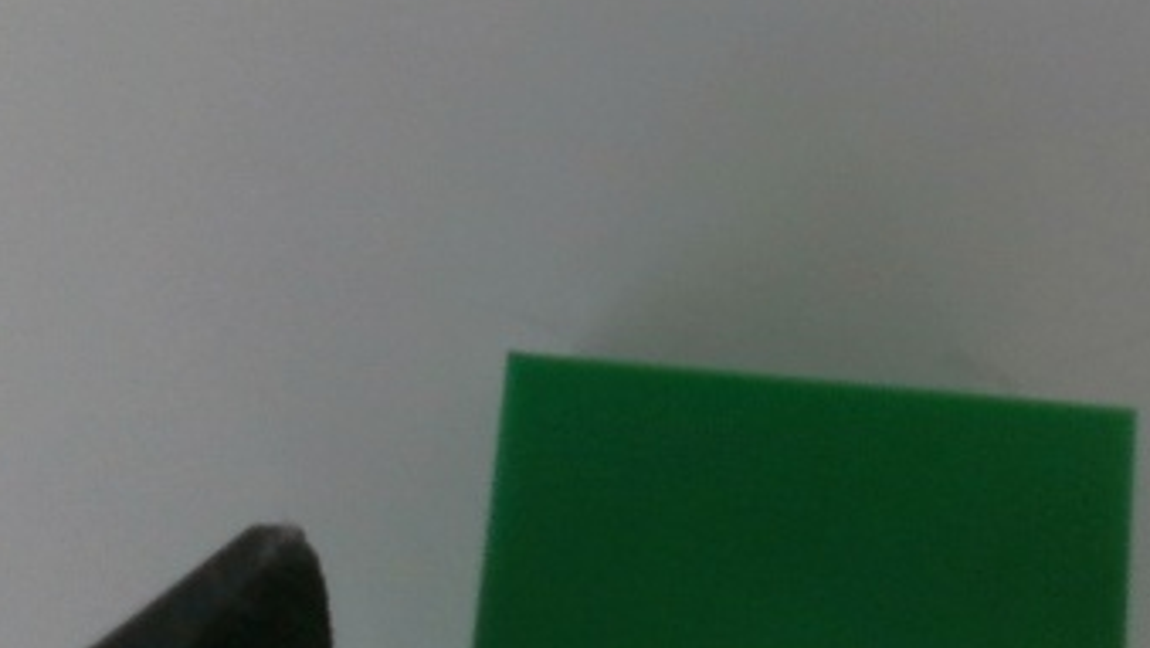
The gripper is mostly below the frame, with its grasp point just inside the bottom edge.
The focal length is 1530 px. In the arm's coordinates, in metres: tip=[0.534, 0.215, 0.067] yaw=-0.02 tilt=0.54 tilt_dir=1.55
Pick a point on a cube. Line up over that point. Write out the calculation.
Cube: pixel (802, 605)
Spot straight below the gripper: (800, 633)
Offset right in the image ≈ 0.000 m
Offset up in the image ≈ 0.002 m
Image right, in the arm's axes = (cos(yaw), sin(yaw)) = (cos(-0.02), sin(-0.02)) = (1.000, -0.020)
Image up, in the arm's axes = (-sin(yaw), cos(yaw)) = (0.020, 1.000)
Move = offset right × image right + offset up × image up = 0.000 × (1.000, -0.020) + 0.002 × (0.020, 1.000) = (0.000, 0.002) m
New position = tip + move = (0.534, 0.215) + (0.000, 0.002) = (0.534, 0.217) m
Distance to move = √(0.000² + 0.002²) = 0.002 m
Lined up before moving (within 0.02 m)? 0.002 < 0.02, so yes
